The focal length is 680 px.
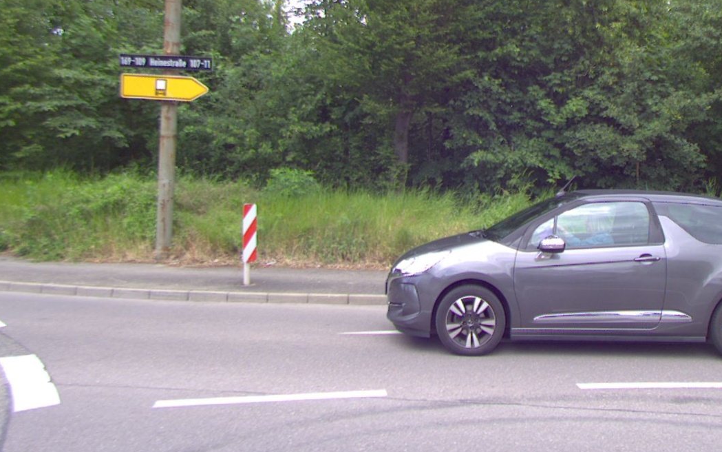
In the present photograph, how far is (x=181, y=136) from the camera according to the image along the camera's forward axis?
16.1 meters

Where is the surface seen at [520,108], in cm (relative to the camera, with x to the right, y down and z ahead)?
(355, -250, 1472)

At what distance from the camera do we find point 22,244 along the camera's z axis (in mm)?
12227

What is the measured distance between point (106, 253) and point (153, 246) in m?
0.71

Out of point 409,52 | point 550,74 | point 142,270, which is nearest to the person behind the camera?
point 142,270

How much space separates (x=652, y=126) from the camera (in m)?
12.6

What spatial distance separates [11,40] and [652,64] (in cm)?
1400

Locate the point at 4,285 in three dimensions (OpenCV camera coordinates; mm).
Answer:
(-4560, 724, 9721)

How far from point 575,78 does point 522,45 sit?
1312mm

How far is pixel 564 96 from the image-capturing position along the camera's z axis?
48.8 ft

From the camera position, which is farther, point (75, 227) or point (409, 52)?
point (409, 52)

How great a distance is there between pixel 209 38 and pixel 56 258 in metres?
8.68

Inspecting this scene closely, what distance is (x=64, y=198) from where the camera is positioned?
484 inches

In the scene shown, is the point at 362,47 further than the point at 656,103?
Yes

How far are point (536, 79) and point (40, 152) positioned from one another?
12584 millimetres

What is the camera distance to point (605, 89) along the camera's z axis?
43.6 feet

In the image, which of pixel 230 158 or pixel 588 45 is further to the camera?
pixel 230 158

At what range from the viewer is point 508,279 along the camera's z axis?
19.3 ft

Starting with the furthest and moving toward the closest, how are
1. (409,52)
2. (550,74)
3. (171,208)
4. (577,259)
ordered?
(550,74) > (409,52) > (171,208) > (577,259)

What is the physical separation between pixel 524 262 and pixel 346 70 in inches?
339

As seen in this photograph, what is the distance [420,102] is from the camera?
1491cm

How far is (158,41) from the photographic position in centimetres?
1735

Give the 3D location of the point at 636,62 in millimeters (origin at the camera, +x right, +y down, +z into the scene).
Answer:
(5361, -3061, 12611)
